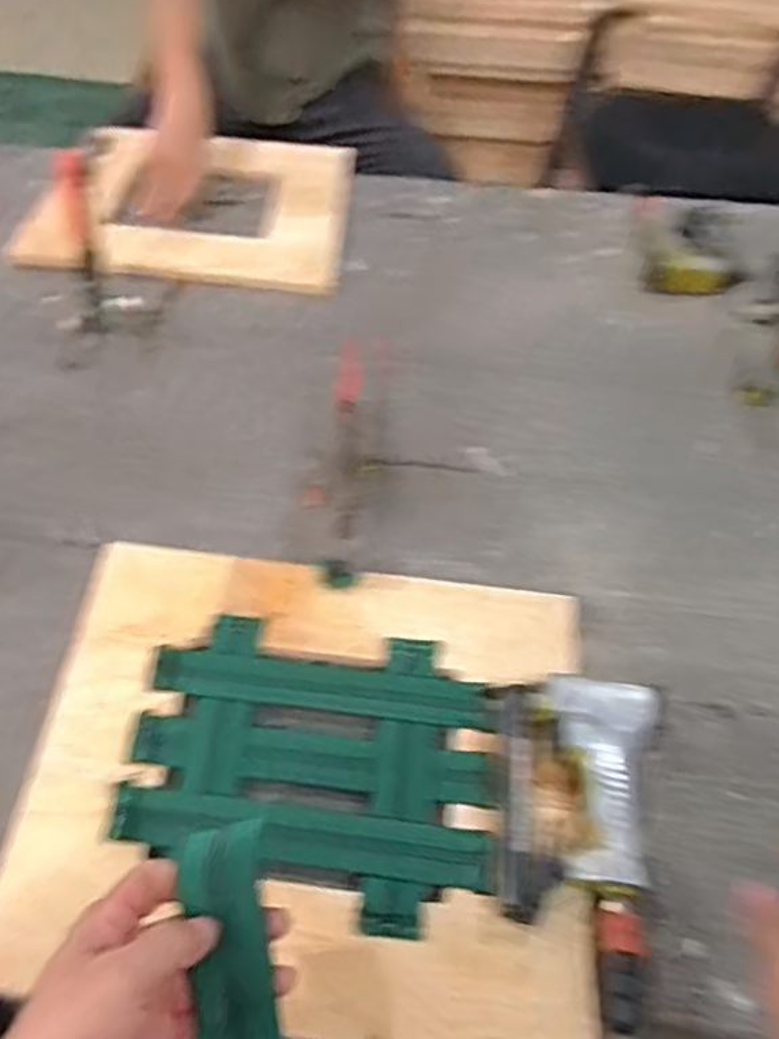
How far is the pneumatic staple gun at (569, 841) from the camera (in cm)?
59.0
